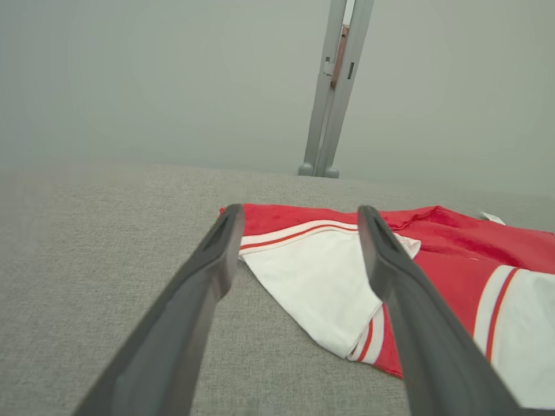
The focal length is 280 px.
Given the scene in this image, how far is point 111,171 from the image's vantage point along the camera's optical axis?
0.378m

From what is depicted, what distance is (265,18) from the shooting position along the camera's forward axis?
0.554 m

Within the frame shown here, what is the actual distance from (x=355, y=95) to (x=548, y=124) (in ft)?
1.875

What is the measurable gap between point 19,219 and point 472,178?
0.988 m

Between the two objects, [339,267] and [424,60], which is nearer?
[339,267]

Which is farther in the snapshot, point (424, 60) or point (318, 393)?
point (424, 60)

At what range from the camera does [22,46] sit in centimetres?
55.4

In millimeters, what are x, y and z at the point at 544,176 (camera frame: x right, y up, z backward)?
(838, 98, -820)

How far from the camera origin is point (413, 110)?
66.8cm

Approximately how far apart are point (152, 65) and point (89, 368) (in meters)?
0.591

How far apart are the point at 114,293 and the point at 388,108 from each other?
66.4cm

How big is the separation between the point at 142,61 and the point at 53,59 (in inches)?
7.04

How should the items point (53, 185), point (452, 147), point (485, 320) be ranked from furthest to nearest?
point (452, 147) → point (53, 185) → point (485, 320)

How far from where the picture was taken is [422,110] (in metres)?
0.670

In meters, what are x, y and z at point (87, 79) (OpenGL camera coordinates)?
(-0.404, 0.274, -0.599)

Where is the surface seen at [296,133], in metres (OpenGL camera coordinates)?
(0.048, 0.189, -0.702)

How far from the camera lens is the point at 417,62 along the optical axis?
0.603 m

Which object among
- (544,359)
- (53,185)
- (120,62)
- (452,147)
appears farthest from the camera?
(452,147)

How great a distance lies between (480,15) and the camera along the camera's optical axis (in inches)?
21.80

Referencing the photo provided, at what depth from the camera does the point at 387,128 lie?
2.272 feet

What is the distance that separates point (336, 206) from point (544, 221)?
34.4 centimetres

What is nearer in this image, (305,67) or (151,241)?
(151,241)

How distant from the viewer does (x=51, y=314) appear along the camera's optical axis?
211 mm
